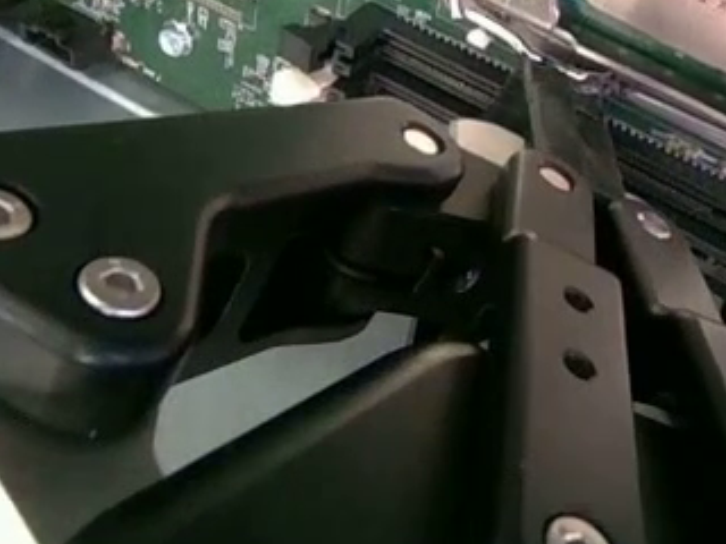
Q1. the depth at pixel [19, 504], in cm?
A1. 6.8 cm.

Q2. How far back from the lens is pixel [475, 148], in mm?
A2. 124 mm.

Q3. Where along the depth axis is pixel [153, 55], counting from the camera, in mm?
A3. 204 mm.

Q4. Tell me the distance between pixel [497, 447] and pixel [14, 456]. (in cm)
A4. 3.6 cm.

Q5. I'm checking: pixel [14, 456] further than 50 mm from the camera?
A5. Yes.

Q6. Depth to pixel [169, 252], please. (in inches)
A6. 3.1 in.

